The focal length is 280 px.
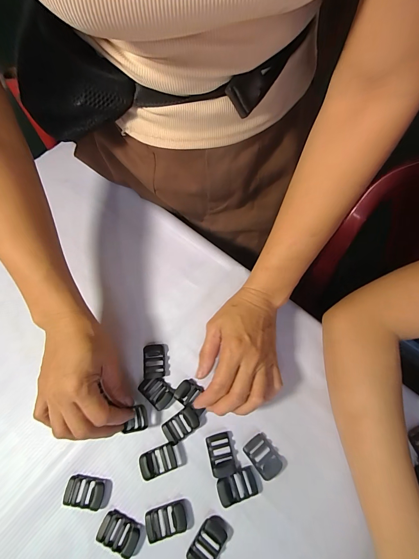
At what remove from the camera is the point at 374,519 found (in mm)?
246

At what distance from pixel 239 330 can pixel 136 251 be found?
19.7 centimetres

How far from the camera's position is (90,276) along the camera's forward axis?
383 millimetres

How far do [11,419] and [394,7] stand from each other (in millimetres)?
489

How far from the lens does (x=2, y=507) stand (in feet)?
0.917

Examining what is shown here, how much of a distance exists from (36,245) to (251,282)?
0.711ft

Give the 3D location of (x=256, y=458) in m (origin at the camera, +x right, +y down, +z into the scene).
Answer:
(0.050, 0.187, 0.292)

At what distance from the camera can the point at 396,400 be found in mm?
269

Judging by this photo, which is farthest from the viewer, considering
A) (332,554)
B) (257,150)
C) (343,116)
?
(257,150)

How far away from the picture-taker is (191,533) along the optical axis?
268mm

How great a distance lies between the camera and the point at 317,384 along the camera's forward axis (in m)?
0.323

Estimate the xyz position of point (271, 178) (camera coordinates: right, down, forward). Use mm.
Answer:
(87, -140, 388)

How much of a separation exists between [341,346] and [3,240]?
349 millimetres

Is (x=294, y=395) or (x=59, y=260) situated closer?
(x=59, y=260)

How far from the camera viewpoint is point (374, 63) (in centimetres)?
20.0

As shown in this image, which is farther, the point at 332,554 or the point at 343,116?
the point at 332,554

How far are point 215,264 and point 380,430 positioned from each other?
0.256 m

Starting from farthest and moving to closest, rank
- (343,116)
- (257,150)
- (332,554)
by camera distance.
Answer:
(257,150) → (332,554) → (343,116)

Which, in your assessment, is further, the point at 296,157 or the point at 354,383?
the point at 296,157

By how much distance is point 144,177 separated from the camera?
1.219 ft

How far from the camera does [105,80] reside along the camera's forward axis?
10.32 inches

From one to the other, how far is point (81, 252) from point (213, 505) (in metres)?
0.341

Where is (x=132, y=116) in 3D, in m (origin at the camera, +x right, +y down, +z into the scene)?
(-0.083, -0.176, 0.301)
